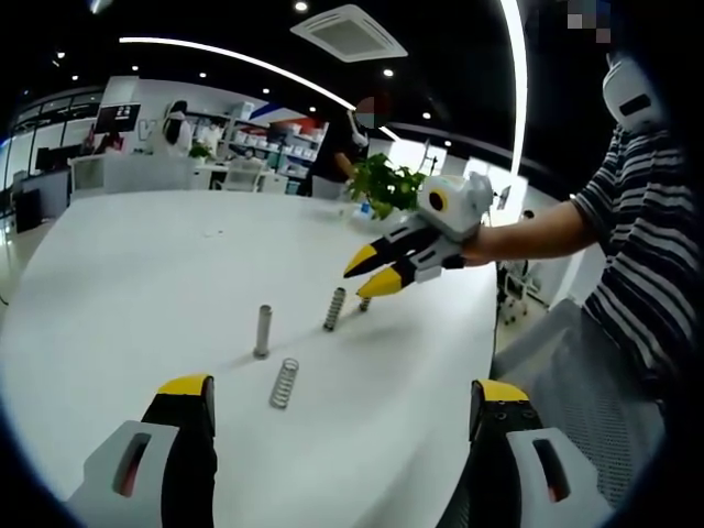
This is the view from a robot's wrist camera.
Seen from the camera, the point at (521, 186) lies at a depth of 142 inches.
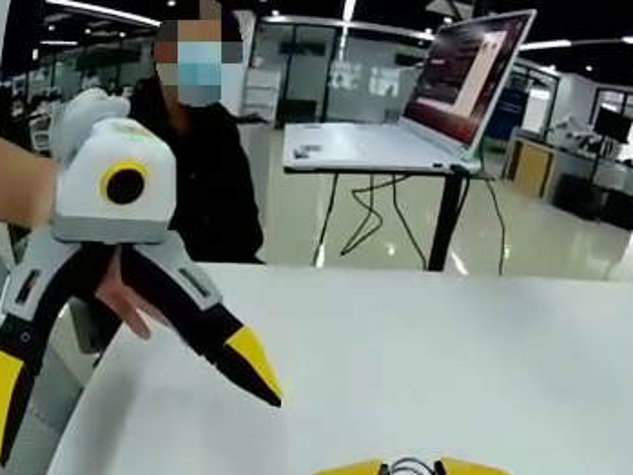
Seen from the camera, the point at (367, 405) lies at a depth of 11 inches.
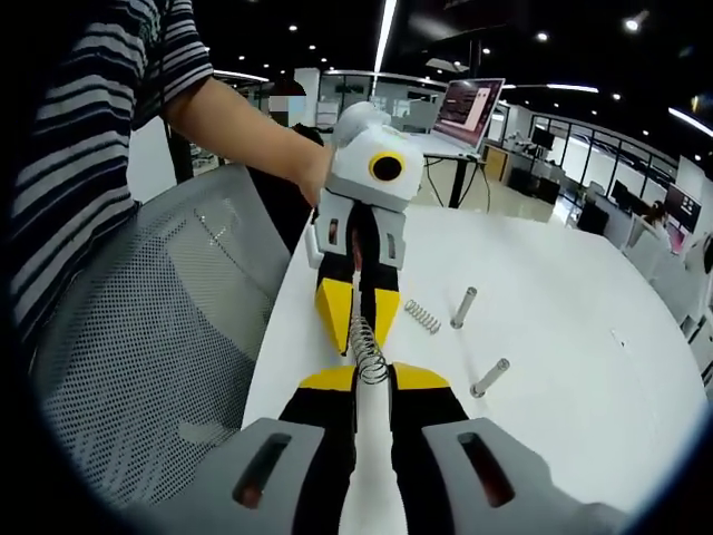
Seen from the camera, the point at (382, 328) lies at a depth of 6 inches.
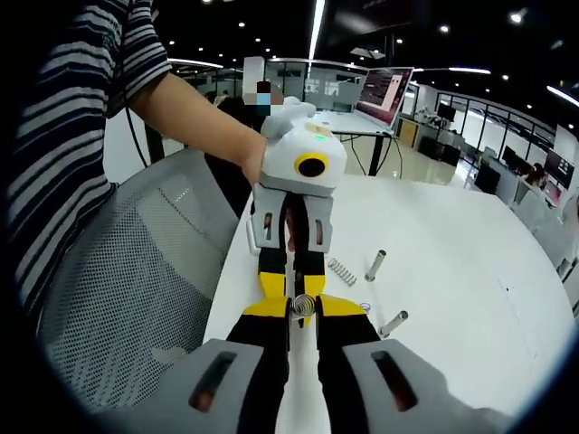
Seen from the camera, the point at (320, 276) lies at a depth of 6 inches.
